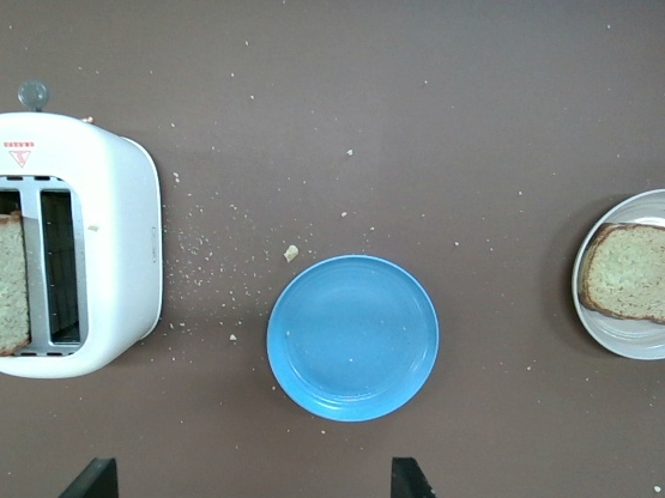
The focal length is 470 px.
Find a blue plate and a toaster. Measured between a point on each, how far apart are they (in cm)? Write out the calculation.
Blue plate: at (351, 344), depth ≈ 55.3 cm
Toaster: at (80, 182), depth ≈ 36.7 cm
Gap in the image plane ≈ 28.4 cm
Depth gap = 55.3 - 36.7 = 18.6 cm
Straight-line distance = √(gap in the image plane² + depth gap²) = √(28.4² + 18.6²) = 33.9 cm
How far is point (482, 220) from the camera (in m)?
0.537
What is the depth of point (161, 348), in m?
0.557
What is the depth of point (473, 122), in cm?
52.0
